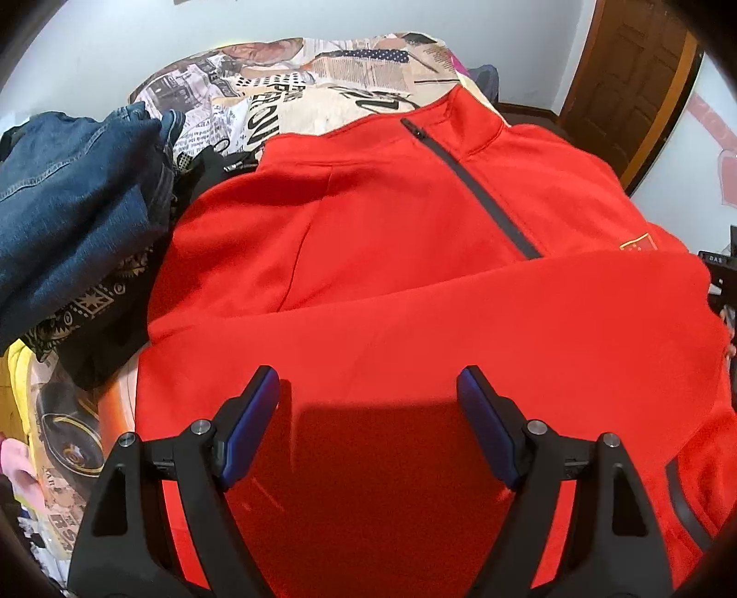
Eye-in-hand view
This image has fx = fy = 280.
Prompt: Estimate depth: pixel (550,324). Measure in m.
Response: Around 0.118 m.

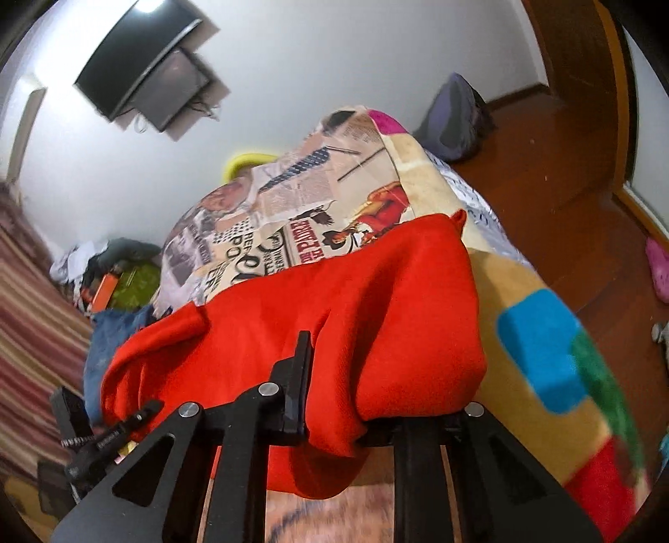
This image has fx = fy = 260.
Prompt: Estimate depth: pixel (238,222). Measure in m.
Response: Around 0.615 m.

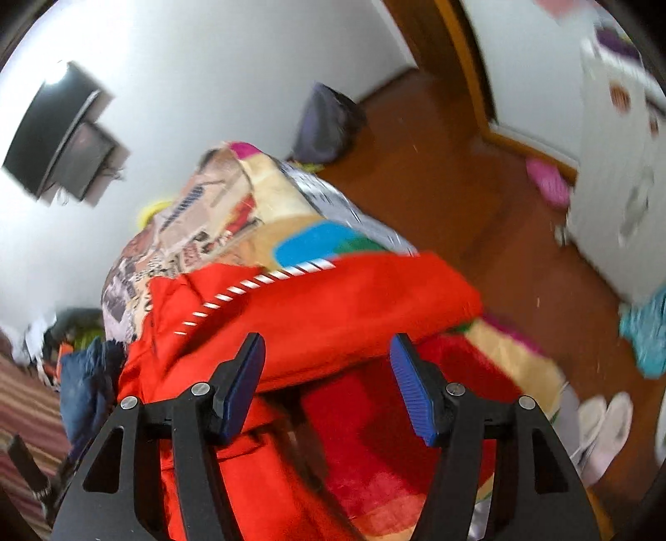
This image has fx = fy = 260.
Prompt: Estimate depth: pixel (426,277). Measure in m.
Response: Around 0.204 m.

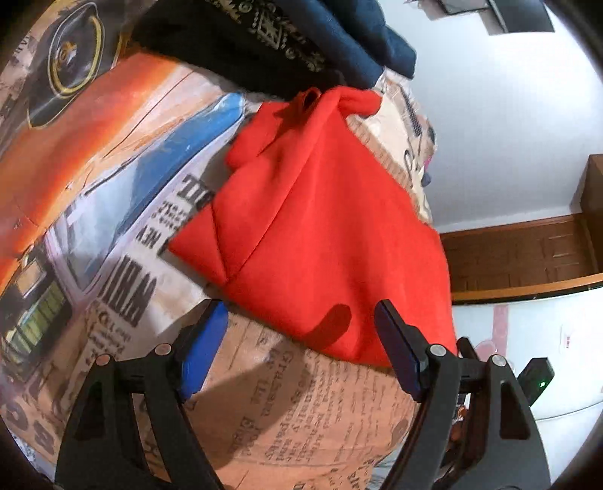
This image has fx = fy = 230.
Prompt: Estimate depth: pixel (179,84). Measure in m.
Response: Around 0.167 m.

